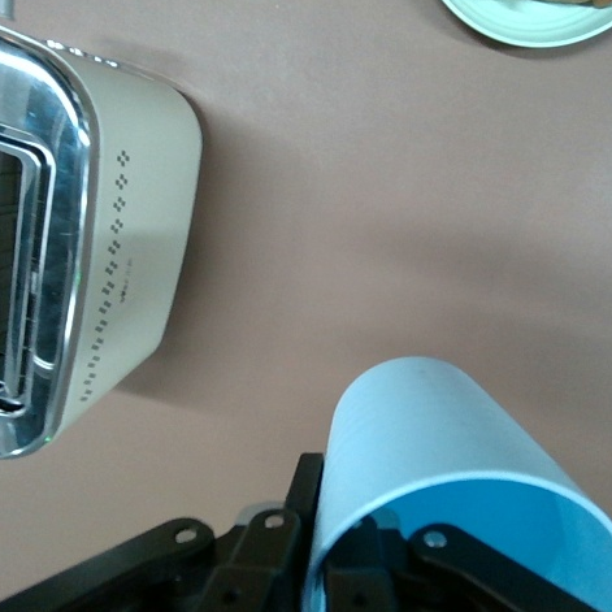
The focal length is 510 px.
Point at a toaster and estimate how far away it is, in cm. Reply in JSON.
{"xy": [69, 152], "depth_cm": 25.3}
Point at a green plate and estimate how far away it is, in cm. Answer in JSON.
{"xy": [528, 22], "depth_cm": 37.6}
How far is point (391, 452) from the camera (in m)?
0.116
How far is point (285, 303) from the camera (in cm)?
45.9
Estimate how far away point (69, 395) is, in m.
0.310
